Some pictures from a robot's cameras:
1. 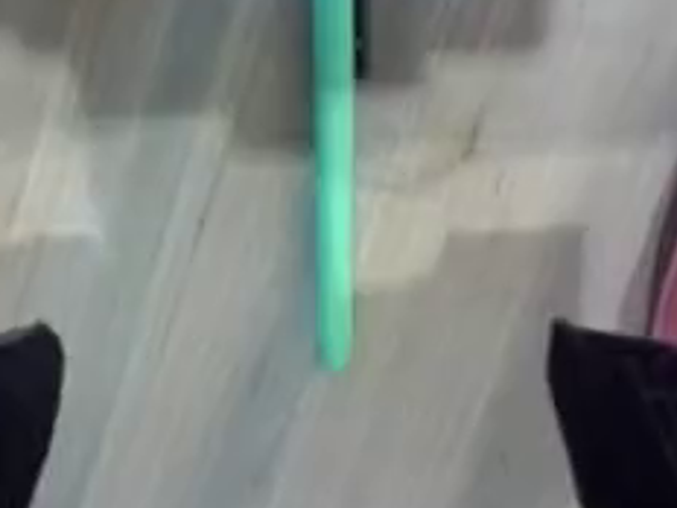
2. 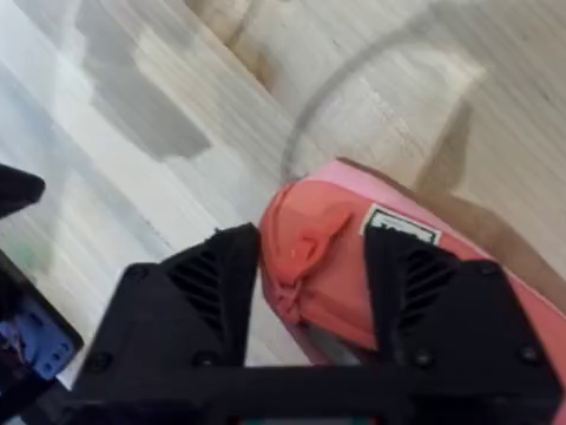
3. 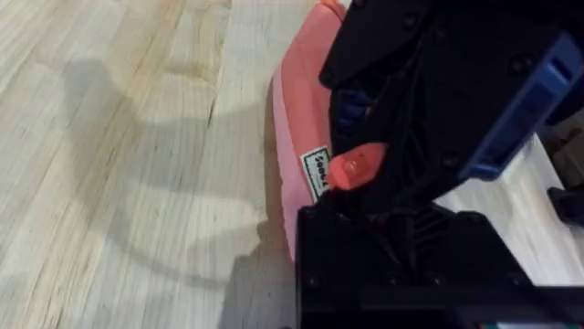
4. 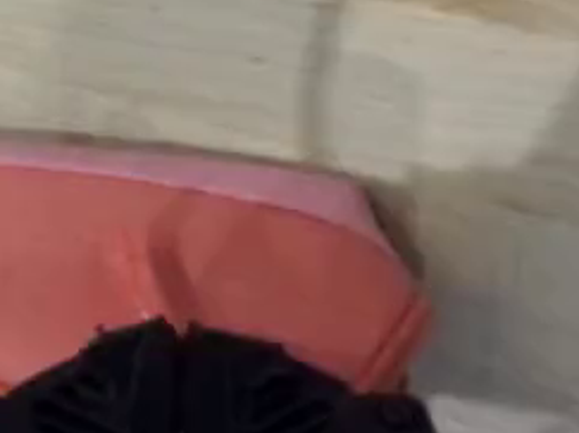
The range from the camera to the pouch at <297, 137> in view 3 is 0.225 meters.
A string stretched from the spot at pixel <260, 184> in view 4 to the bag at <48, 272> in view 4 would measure 0.064 meters.
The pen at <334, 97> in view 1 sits 0.276 meters from the camera.
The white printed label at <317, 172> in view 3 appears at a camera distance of 0.215 meters.
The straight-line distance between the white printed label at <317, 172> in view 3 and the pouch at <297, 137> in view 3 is 0.028 meters.
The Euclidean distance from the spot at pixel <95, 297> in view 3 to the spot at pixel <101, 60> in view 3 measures 0.185 meters.
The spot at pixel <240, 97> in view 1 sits 0.282 meters from the camera.
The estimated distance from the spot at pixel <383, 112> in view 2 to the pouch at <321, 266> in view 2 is 0.092 meters.
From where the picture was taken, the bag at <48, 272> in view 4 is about 0.228 meters away.
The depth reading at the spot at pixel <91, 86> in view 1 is 0.277 meters.
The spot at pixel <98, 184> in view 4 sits 0.248 meters from the camera.
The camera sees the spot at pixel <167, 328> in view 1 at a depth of 0.299 meters.
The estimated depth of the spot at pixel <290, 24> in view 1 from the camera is 0.277 meters.
